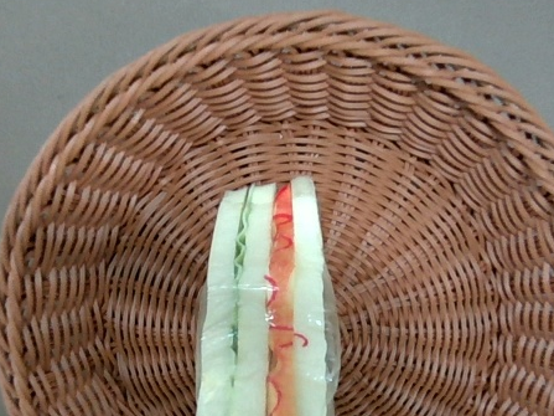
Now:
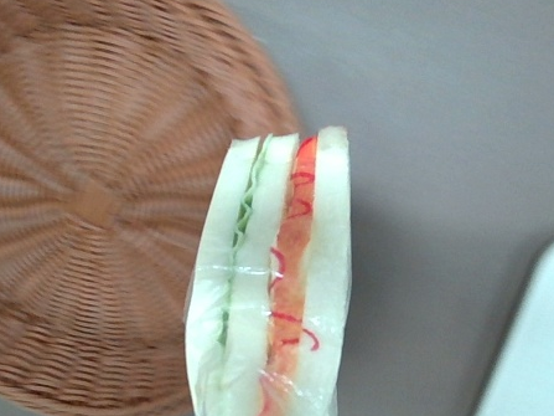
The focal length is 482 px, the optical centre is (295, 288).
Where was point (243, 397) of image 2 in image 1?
moved
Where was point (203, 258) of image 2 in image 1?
moved
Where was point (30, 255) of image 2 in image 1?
[185, 369]
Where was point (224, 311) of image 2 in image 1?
moved
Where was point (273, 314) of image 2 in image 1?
moved
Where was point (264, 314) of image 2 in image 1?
moved
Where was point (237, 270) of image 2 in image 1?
moved
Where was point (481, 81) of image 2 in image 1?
out of view
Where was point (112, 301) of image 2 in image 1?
out of view
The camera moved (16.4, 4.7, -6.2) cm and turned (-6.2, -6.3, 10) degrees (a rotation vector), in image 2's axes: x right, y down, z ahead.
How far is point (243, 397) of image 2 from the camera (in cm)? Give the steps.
Same point in image 1: it moved, so can't triangulate
Depth by eye: about 12.7 cm
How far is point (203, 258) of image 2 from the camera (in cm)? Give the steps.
Same point in image 1: it moved, so can't triangulate
Depth by eye: about 14.6 cm
